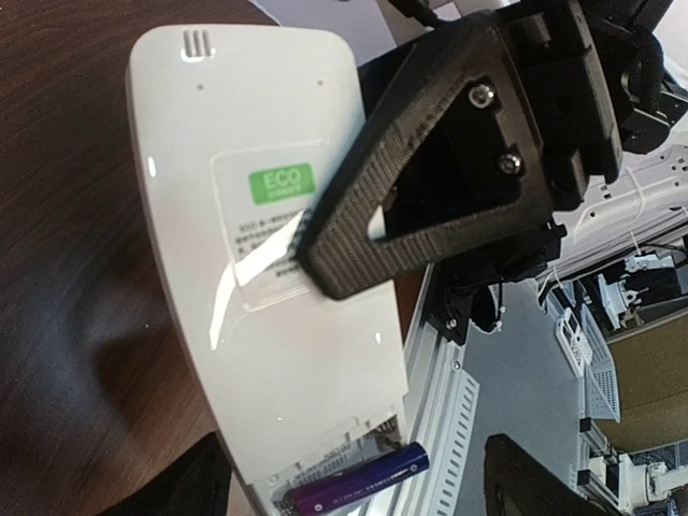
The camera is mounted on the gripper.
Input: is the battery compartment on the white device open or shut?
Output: Open
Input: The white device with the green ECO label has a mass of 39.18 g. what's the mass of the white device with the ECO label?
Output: Its mass is 39.18 g.
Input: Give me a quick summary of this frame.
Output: A wrist-camera view of a white remote-like device with its back facing up and a purple battery at its open end, with black robot parts, a dark wood-look surface and a cluttered workspace around it.
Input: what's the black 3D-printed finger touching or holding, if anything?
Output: It looks to be up against the back of the white remote-like device, though a firm grip isn't clear.
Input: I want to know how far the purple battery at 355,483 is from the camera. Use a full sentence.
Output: As far as I can tell, the purple battery at 355,483 is 0.089 m from the camera.
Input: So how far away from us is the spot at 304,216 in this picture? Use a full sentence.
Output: The distance from the camera to the spot at 304,216 is 0.074 m.
